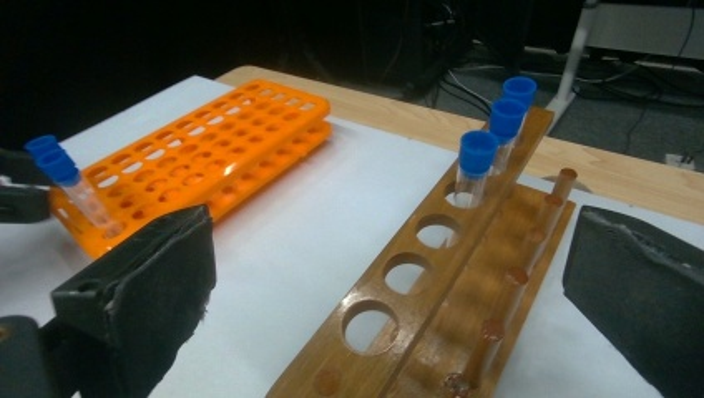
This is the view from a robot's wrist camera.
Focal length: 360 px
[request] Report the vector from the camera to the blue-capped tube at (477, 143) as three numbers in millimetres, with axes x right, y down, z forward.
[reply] [58, -25, 165]
